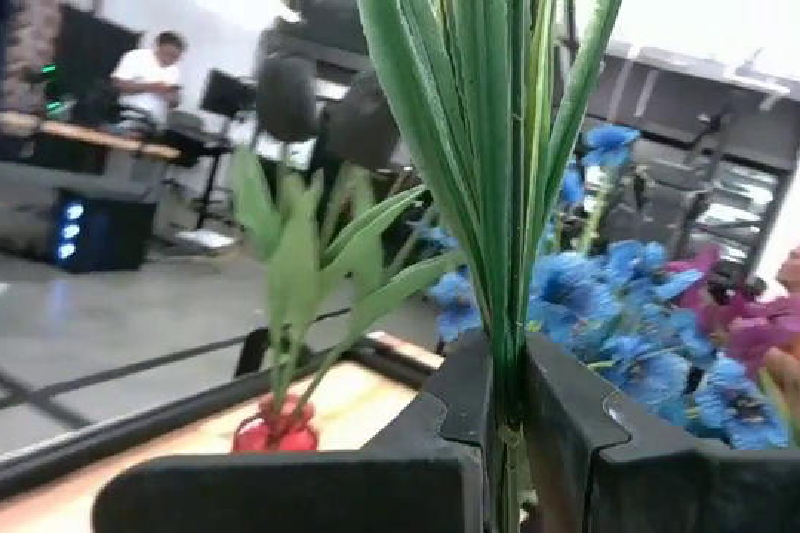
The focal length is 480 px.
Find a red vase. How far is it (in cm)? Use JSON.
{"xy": [271, 431], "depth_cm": 29.6}
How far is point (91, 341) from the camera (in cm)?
226.6
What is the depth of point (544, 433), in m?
0.077
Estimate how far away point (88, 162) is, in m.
3.142
